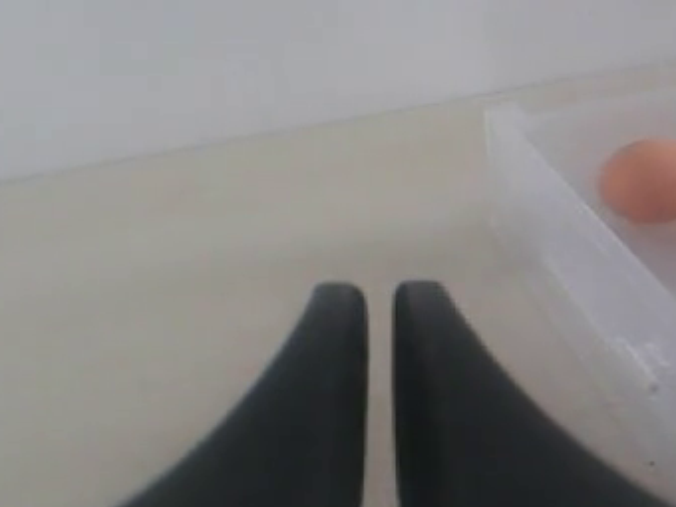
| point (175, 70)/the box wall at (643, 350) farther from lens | Point (175, 70). |
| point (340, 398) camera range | 9.0 cm. |
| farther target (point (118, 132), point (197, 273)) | Point (118, 132). |
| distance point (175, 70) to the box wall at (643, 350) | 35.6 cm. |
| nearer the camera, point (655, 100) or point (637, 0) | Point (655, 100). |
